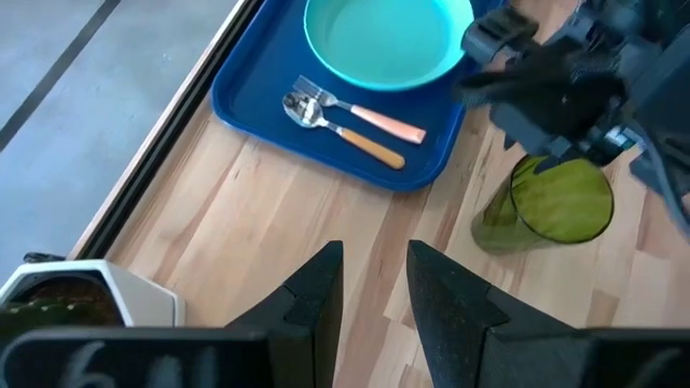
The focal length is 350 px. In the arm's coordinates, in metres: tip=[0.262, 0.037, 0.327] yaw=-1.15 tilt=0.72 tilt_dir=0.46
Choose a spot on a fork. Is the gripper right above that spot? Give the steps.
Fork: at (361, 110)
Spot straight below the gripper: (366, 313)
Error right in the image ≈ -0.002 m
Error up in the image ≈ 0.275 m
Image right, in the arm's axes = (cos(yaw), sin(yaw)) = (cos(-1.15), sin(-1.15)) = (0.408, -0.913)
Image up, in the arm's axes = (-sin(yaw), cos(yaw)) = (0.913, 0.408)
Move = error right × image right + error up × image up = -0.002 × (0.408, -0.913) + 0.275 × (0.913, 0.408) = (0.250, 0.114) m
Goal = tip + move = (0.262, 0.037) + (0.250, 0.114) = (0.512, 0.151) m
Length of the move = √(0.250² + 0.114²) = 0.275 m
Lined up (within 0.02 m)? 0.275 ≥ 0.02, so no
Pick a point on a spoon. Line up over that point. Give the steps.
Spoon: at (340, 127)
Spot straight below the gripper: (366, 313)
Error right in the image ≈ -0.033 m
Error up in the image ≈ 0.249 m
Image right, in the arm's axes = (cos(yaw), sin(yaw)) = (cos(-1.15), sin(-1.15)) = (0.408, -0.913)
Image up, in the arm's axes = (-sin(yaw), cos(yaw)) = (0.913, 0.408)
Move = error right × image right + error up × image up = -0.033 × (0.408, -0.913) + 0.249 × (0.913, 0.408) = (0.214, 0.132) m
Goal = tip + move = (0.262, 0.037) + (0.214, 0.132) = (0.476, 0.169) m
Length of the move = √(0.214² + 0.132²) = 0.251 m
Already lined up (within 0.02 m)? 0.251 ≥ 0.02, so no
